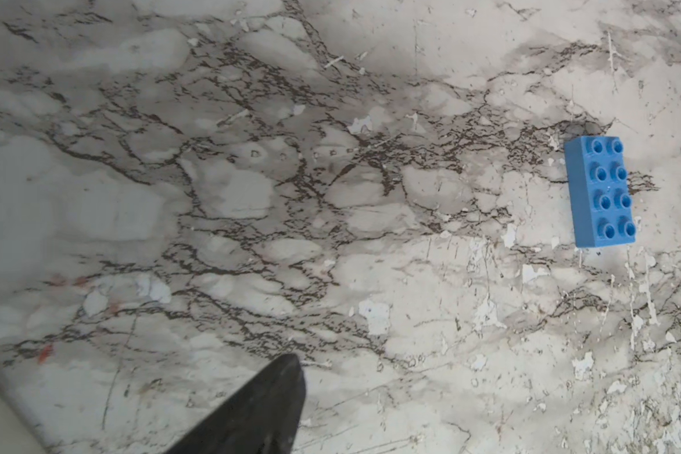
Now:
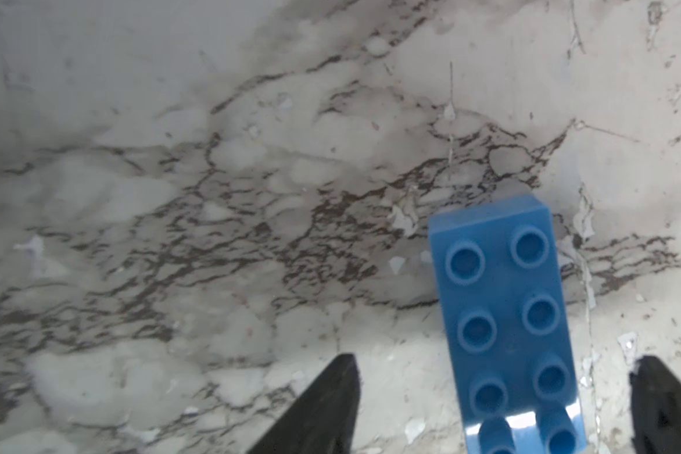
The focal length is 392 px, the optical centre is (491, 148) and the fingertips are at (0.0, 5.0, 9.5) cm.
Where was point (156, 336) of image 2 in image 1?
[455, 170]
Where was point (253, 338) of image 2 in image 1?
[493, 181]
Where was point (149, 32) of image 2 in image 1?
[468, 44]
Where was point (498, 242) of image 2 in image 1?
[607, 141]
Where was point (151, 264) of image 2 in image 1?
[457, 137]
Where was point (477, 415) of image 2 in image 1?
[601, 210]
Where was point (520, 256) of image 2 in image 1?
[614, 149]
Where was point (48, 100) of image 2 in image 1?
[429, 60]
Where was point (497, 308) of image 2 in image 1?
[607, 166]
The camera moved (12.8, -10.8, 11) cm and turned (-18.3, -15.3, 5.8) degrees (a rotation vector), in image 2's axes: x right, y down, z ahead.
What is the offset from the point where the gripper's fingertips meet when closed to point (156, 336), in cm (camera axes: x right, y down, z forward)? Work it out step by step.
Match in image 1: (455, 170)
Lens distortion: small
Corrected for the turn = (455, 170) rotated by (18.3, 15.3, -5.8) degrees = (558, 39)
Shift in x = 558 − 156 = 402 px
Pixels from centre = 558 − 491 = 67 px
Depth = (focal length × move right − pixels from centre × move ahead) ÷ shift = (392 × 12.8 − 67 × 11) ÷ 402 = (5017.6 − 737) ÷ 402 = 4280.6 ÷ 402 = 10.6 cm
Right of the camera ≈ -9.1 cm
Down from the camera ≈ 4.8 cm
Offset = (right, down, depth) − fingertips = (-9.1, 4.8, 10.6) − (0.0, 5.0, 9.5) = (-9.1, -0.2, 1.1) cm
Between the fingers? no
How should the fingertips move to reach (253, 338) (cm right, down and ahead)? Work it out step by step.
Match in image 1: (493, 181)
Lens distortion: small
Corrected for the turn = (493, 181) rotated by (18.3, 15.3, -5.8) degrees = (600, 46)
Shift in x = 600 − 253 = 347 px
Pixels from centre = 600 − 491 = 109 px
Depth = (focal length × move right − pixels from centre × move ahead) ÷ shift = (392 × 12.8 − 109 × 11) ÷ 347 = (5017.6 − 1199) ÷ 347 = 3818.6 ÷ 347 = 11.0 cm
Right of the camera ≈ -6.7 cm
Down from the camera ≈ 5.0 cm
Offset = (right, down, depth) − fingertips = (-6.7, 5.0, 11.0) − (0.0, 5.0, 9.5) = (-6.7, 0.0, 1.5) cm
Between the fingers? no
